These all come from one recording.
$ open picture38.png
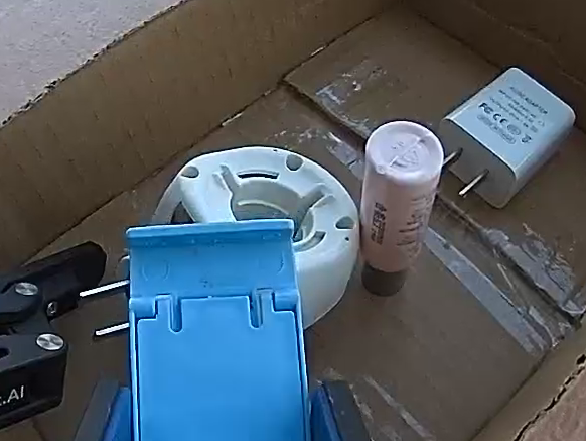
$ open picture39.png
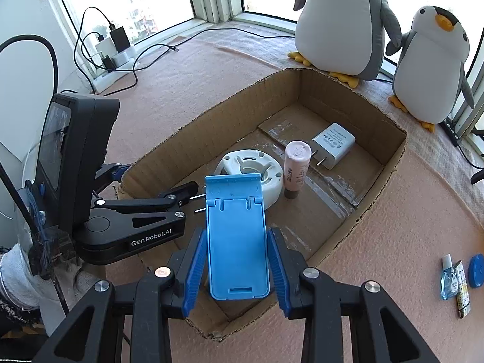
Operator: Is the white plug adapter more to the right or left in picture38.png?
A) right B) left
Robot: A)
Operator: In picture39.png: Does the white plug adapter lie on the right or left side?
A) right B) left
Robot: A)
